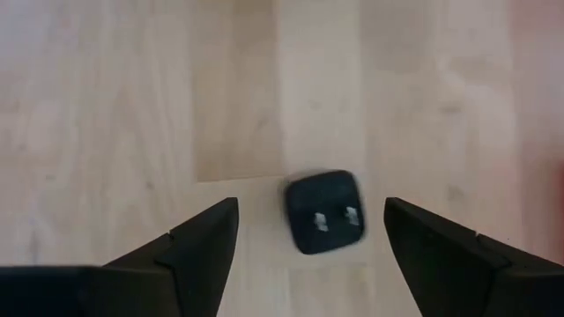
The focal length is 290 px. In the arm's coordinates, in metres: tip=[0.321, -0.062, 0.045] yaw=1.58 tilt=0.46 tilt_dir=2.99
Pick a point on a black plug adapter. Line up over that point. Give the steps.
Black plug adapter: pixel (323, 212)
Where the gripper would land: (308, 207)
Offset right in the picture ≈ 0.006 m
Offset up in the picture ≈ -0.002 m
Picture right, in the arm's axes = (cos(yaw), sin(yaw)) = (cos(1.58), sin(1.58)) = (-0.009, 1.000)
Picture up, in the arm's axes = (-sin(yaw), cos(yaw)) = (-1.000, -0.009)
Move = offset right * picture right + offset up * picture up = 0.006 * (-0.009, 1.000) + (-0.002) * (-1.000, -0.009) = (0.002, 0.006) m
Goal = tip + move = (0.321, -0.062) + (0.002, 0.006) = (0.323, -0.056) m
Length of the move = sqrt(0.002^2 + 0.006^2) = 0.006 m
Lined up before the move (within 0.02 m)? 0.006 < 0.02, so yes
